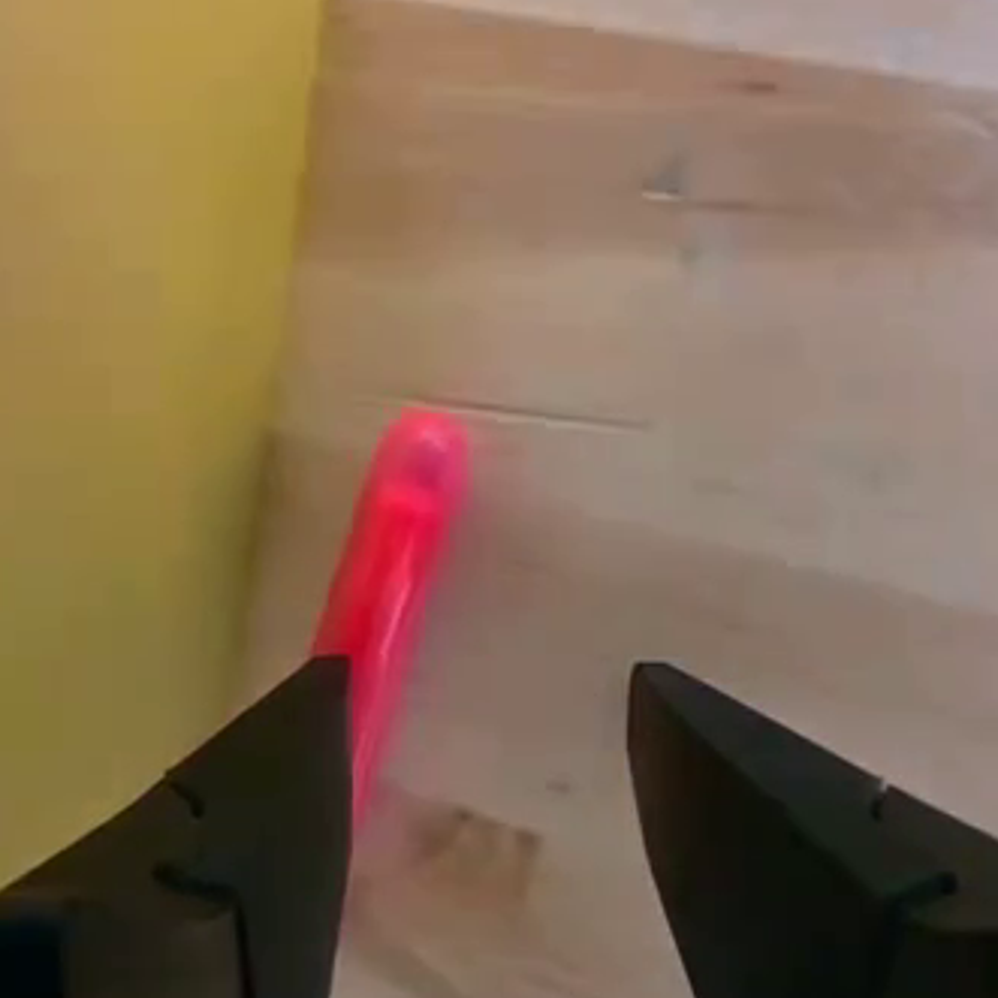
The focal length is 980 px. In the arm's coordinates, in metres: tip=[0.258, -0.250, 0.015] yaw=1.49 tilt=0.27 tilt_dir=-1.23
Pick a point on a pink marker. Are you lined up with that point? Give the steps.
Pink marker: at (411, 492)
Where the gripper would land: (510, 663)
Offset right in the image ≈ -0.012 m
Offset up in the image ≈ 0.022 m
Image right, in the arm's axes = (cos(yaw), sin(yaw)) = (cos(1.49), sin(1.49)) = (0.081, 0.997)
Image up, in the arm's axes = (-sin(yaw), cos(yaw)) = (-0.997, 0.081)
Move = offset right × image right + offset up × image up = -0.012 × (0.081, 0.997) + 0.022 × (-0.997, 0.081) = (-0.023, -0.010) m
Goal = tip + move = (0.258, -0.250) + (-0.023, -0.010) = (0.235, -0.260) m
Length of the move = √((-0.023)² + (-0.010)²) = 0.025 m
Lined up (within 0.02 m)? 0.025 ≥ 0.02, so no
